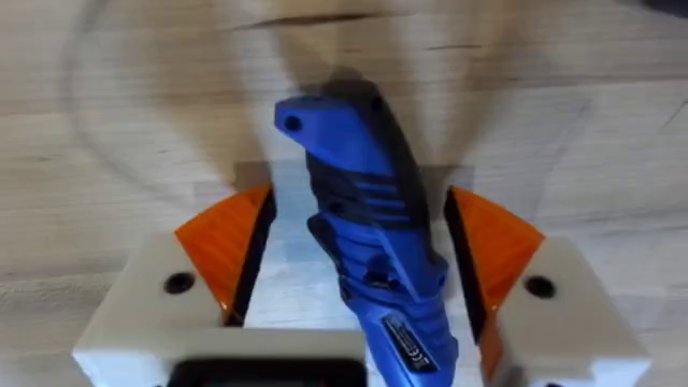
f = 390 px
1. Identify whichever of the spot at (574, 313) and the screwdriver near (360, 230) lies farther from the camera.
The screwdriver near (360, 230).
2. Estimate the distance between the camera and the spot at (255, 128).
187 mm.
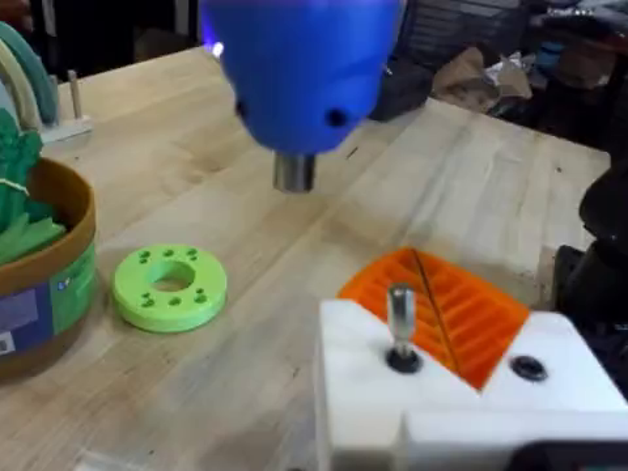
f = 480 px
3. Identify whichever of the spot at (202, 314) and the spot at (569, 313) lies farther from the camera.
The spot at (569, 313).
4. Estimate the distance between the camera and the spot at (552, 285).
490 mm.
